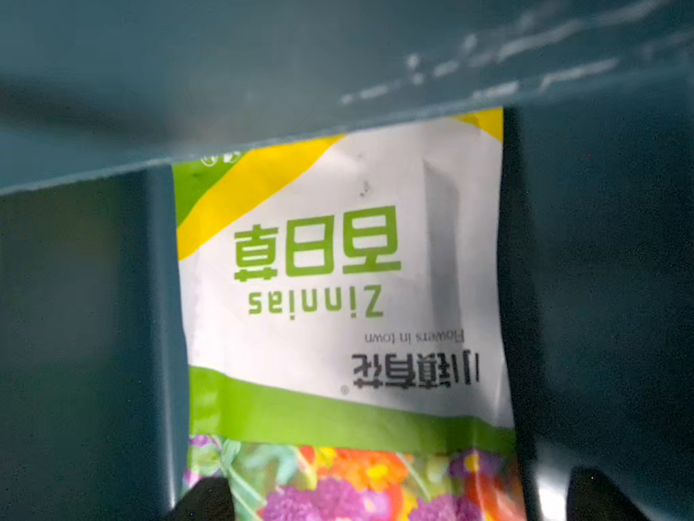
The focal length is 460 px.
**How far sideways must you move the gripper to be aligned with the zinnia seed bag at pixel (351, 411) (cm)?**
I'd say 1.1 cm left.

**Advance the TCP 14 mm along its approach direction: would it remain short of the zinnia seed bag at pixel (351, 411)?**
yes

